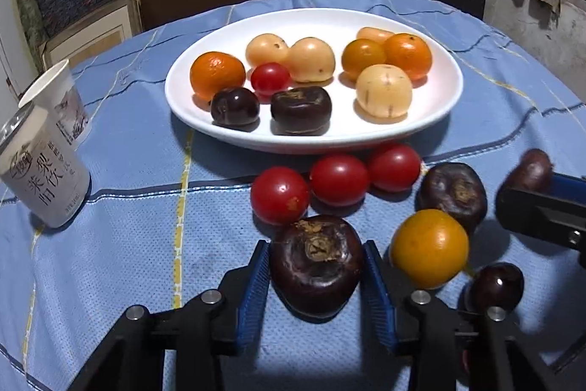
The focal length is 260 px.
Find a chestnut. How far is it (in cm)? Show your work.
Location: (315, 255)
Endpoints: (276, 287), (361, 248)
Apparent size = √((361 - 276)² + (287 - 248)²) = 94 px
Real size ≈ 4.0 cm
Depth = focal length × real size / apparent size = 260 × 4.0 / 94 = 11.1 cm
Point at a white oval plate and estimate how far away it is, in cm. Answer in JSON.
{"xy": [336, 27], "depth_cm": 27.6}
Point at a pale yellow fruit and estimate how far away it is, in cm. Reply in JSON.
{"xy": [383, 86], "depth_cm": 15.8}
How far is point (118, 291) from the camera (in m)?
0.11
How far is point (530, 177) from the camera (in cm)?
8.5
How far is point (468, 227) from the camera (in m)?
0.12
